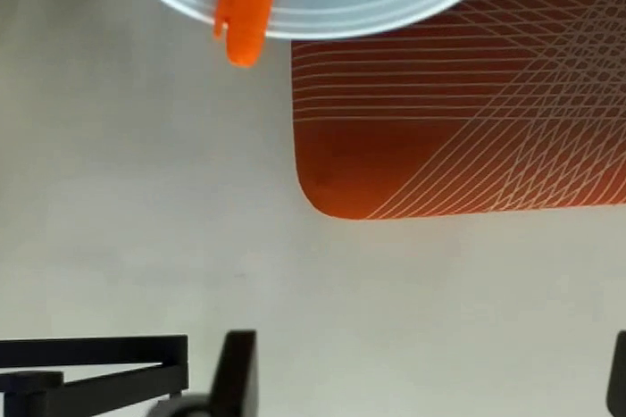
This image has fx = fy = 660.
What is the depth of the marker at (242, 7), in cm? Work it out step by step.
Physical size ≈ 1.5 cm
Opposite edges: (216, 2), (270, 14)
Size in the image = √((270 − 216)² + (14 − 2)²) = 55 px
Depth = focal length × physical size ÷ size in the image = 660 × 1.5 ÷ 55 = 18.0 cm
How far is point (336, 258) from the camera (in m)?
0.987
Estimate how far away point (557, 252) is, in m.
0.905
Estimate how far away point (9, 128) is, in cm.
115.7
